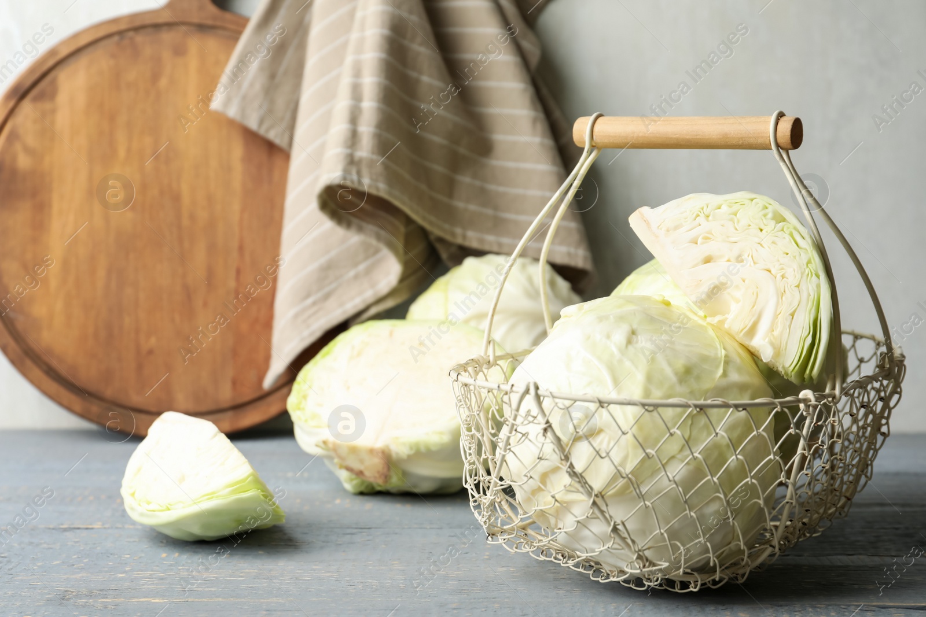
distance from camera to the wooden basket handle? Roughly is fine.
657 mm.
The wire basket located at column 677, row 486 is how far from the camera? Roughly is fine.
612 mm.
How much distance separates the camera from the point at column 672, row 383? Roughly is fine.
634 mm.
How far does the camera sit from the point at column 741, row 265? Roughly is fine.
655 mm.
